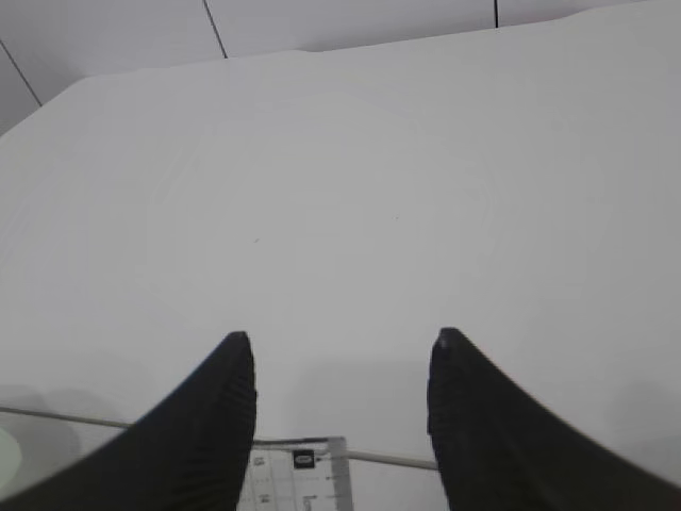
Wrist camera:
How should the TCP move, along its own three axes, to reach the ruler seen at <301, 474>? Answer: left 1.7 centimeters, down 14.8 centimeters, forward 9.4 centimeters
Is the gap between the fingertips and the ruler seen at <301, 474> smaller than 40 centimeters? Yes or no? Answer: yes
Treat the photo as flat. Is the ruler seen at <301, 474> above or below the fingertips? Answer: below
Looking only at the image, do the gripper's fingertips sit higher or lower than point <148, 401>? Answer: higher
